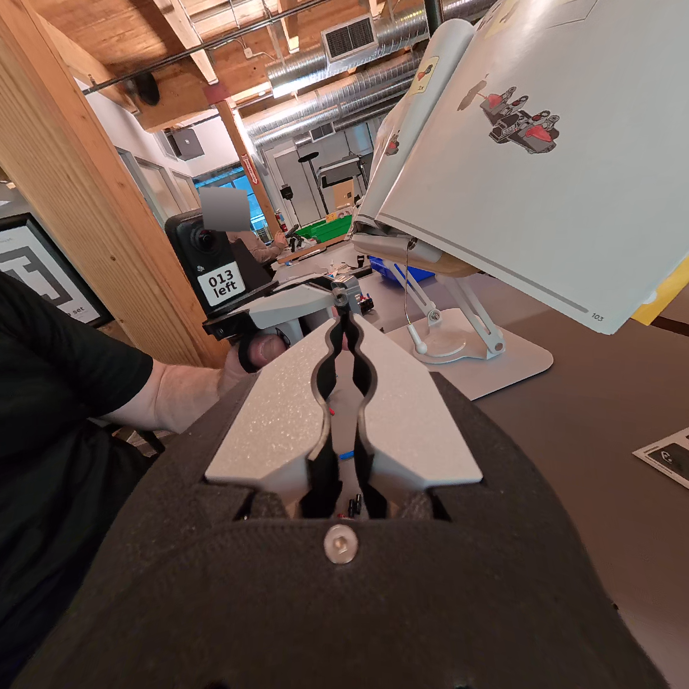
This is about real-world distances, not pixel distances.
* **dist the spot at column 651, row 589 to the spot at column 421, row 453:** 19.5 cm.
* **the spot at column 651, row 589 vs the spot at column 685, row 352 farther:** The spot at column 685, row 352.
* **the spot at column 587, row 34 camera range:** 16.1 cm.
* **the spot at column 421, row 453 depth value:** 6.9 cm.
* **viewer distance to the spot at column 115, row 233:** 70.1 cm.
